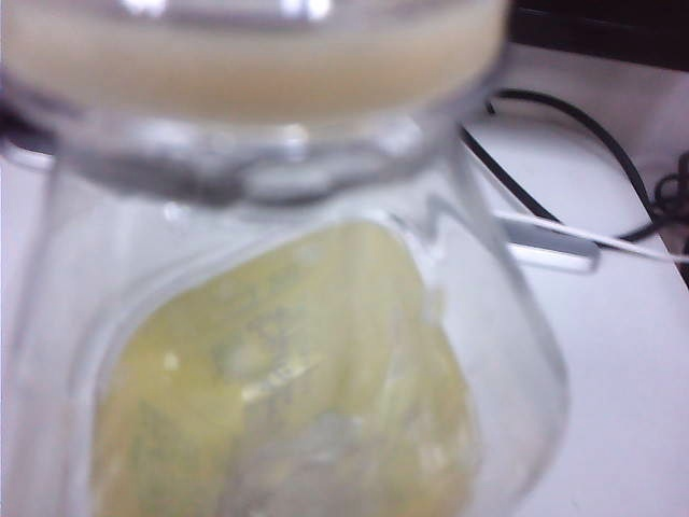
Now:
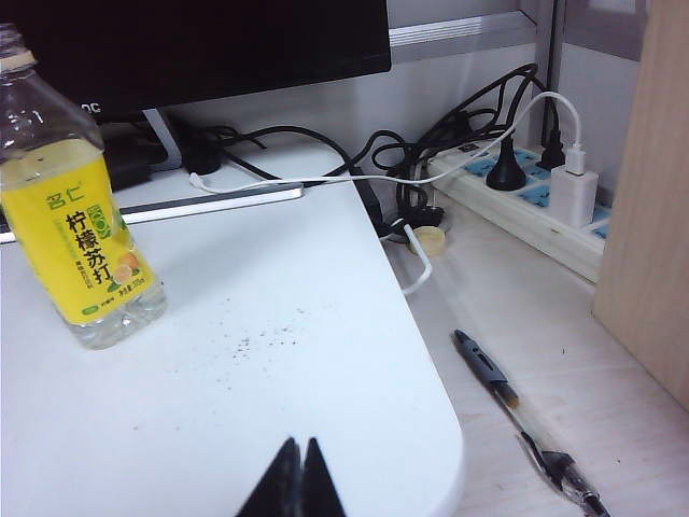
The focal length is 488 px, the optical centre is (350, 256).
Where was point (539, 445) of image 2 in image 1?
out of view
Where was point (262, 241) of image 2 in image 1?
[542, 378]
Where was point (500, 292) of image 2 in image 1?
out of view
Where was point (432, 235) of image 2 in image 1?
out of view
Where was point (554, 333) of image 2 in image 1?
out of view
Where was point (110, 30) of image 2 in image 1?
out of view
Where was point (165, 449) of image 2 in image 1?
out of view
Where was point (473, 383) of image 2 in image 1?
out of view
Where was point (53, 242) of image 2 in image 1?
out of view
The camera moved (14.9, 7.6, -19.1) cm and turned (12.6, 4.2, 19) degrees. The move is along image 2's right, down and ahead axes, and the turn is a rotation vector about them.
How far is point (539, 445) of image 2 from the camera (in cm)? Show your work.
In image 1: out of view, so can't triangulate
Depth by eye ≈ 26.6 cm
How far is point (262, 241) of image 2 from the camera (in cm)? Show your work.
In image 1: (542, 378)
Lens distortion: small
Without the rotation = (542, 378) rotated by (-12.6, -4.2, -19) degrees = (562, 424)
Shift in x = 562 - 262 = 300 px
Pixels from centre = 562 - 350 = 212 px
Depth = (focal length * move right - pixels from centre * move ahead) / shift = (488 * 14.9 - 212 * (-19.1)) / 300 = (7271.2 - (-4049.2)) / 300 = 11320.4 / 300 = 37.7 cm
